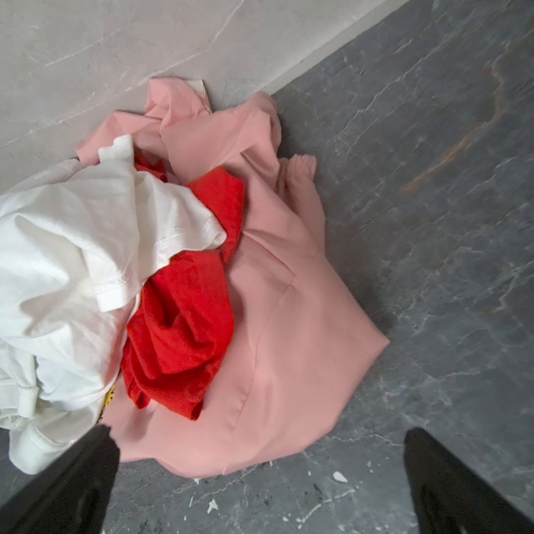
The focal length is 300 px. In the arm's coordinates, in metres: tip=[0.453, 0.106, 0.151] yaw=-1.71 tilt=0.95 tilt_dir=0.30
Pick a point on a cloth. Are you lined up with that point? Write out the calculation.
Cloth: pixel (180, 320)
Where the gripper would land if lowered vertically: (359, 411)
Offset right in the image ≈ -0.107 m
Offset up in the image ≈ 0.060 m
Image right, in the arm's axes = (cos(yaw), sin(yaw)) = (cos(-1.71), sin(-1.71)) = (-0.139, -0.990)
Image up, in the arm's axes = (-sin(yaw), cos(yaw)) = (0.990, -0.139)
Move = offset right * image right + offset up * image up = -0.107 * (-0.139, -0.990) + 0.060 * (0.990, -0.139) = (0.074, 0.098) m
Target = tip + move = (0.453, 0.106) + (0.074, 0.098) = (0.527, 0.204) m
Length of the move = sqrt(0.074^2 + 0.098^2) = 0.123 m
Lined up (within 0.02 m)? 0.123 >= 0.02, so no
